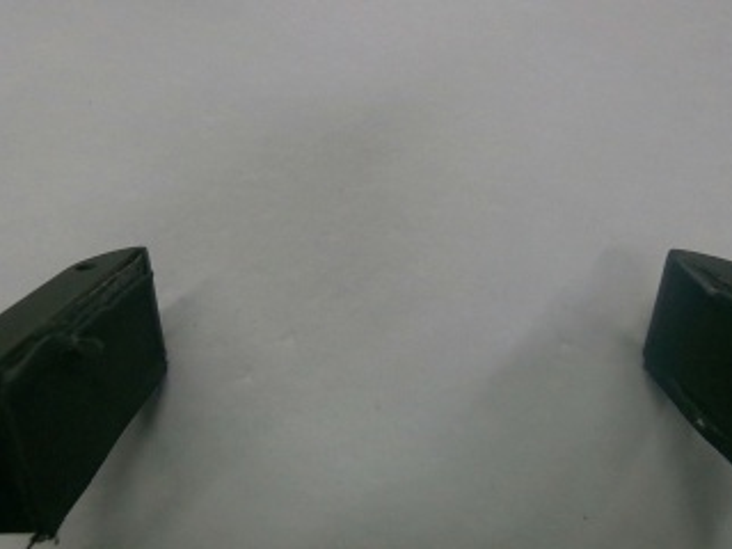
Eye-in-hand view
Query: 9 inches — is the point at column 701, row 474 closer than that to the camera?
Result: Yes.
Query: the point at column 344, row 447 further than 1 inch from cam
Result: Yes.
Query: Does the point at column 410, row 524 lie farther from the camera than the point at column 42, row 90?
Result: No.
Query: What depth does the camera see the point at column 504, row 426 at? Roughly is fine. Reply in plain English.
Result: Close to 4 inches.
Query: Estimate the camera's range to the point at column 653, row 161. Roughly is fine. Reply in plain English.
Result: Roughly 5 inches from the viewpoint.
